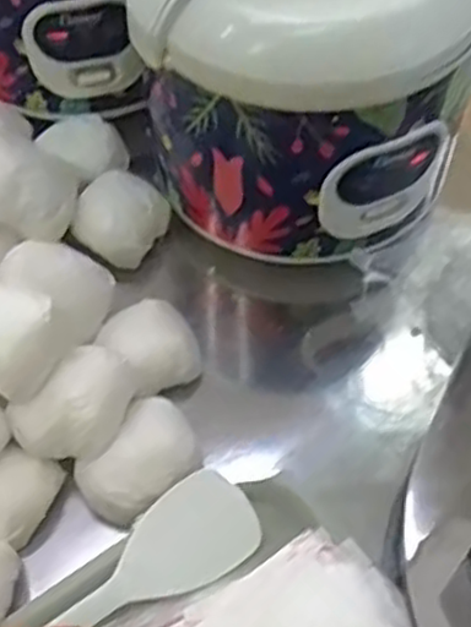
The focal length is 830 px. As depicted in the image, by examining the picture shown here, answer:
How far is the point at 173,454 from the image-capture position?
22.35 inches

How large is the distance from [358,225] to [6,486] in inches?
12.79

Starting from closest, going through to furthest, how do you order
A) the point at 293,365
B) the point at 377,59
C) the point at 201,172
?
the point at 377,59 → the point at 201,172 → the point at 293,365

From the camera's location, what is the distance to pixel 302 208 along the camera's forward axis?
2.053 feet

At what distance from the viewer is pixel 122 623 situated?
0.531 m

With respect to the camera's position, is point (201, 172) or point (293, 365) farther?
point (293, 365)

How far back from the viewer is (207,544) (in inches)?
22.10

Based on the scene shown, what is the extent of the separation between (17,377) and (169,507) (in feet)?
0.448

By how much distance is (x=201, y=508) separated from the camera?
56.8 cm

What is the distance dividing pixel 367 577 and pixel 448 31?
353mm

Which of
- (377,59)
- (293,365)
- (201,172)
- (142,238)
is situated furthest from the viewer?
(293,365)

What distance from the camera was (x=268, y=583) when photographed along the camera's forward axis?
0.546m

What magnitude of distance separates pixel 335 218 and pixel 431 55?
0.462ft

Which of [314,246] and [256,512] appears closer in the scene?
[256,512]

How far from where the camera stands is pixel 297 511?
571mm

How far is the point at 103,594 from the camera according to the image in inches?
21.06

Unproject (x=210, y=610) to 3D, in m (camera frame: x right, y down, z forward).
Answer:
(-0.016, 0.195, 0.534)

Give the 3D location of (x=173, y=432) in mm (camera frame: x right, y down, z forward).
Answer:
(-43, 82, 566)

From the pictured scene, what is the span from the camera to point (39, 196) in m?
0.663

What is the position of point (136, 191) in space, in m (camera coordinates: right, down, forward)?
(-0.083, -0.102, 0.703)

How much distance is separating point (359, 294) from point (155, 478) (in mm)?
235

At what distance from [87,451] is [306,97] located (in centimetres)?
27.1
